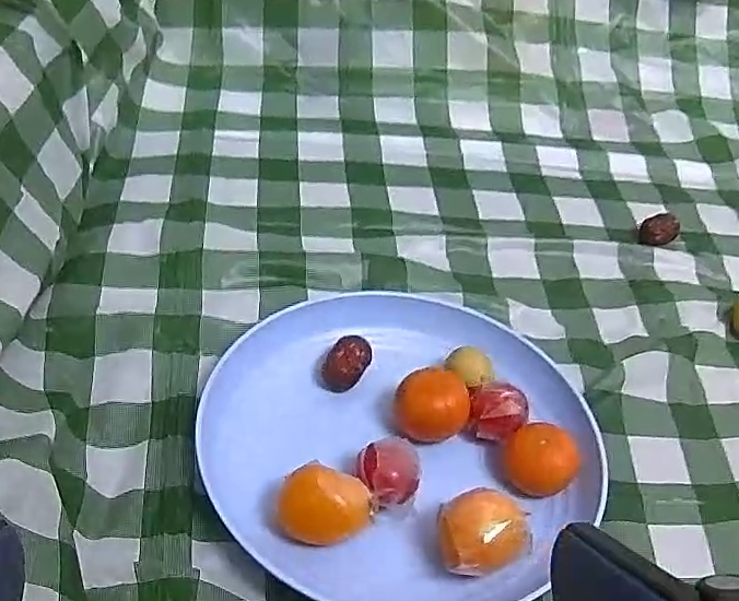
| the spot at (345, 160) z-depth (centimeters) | 57.8 |
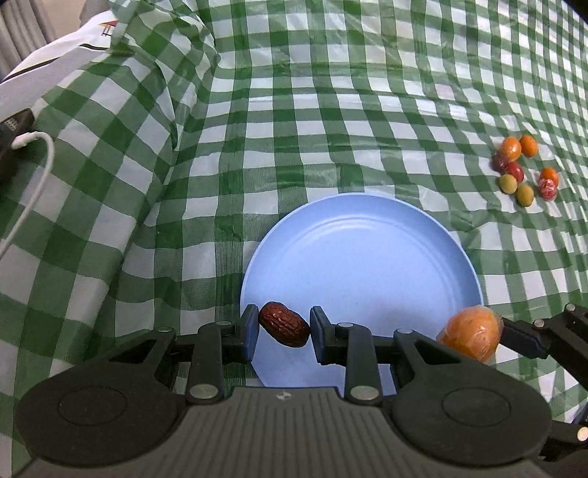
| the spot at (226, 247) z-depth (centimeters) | 23.2 |
